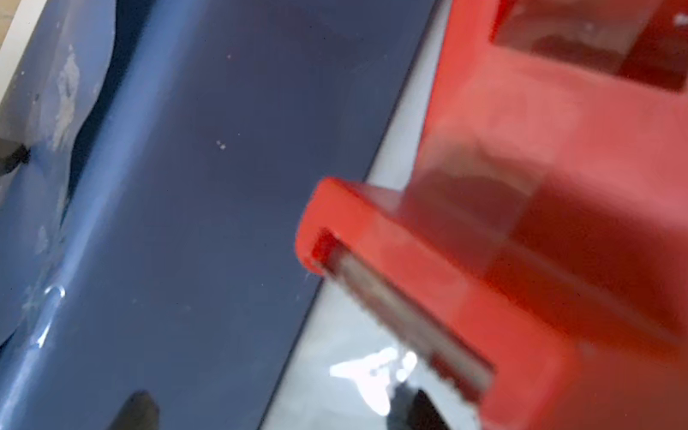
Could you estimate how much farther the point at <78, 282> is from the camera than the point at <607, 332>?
5.8 cm
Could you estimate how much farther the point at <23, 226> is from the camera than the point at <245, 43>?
2.3 cm
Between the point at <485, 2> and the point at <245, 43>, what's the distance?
5.9 cm
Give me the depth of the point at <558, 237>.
9.1 cm
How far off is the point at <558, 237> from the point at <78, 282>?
10.2 cm
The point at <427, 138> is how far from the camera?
10.7 cm
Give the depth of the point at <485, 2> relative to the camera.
9.9 cm
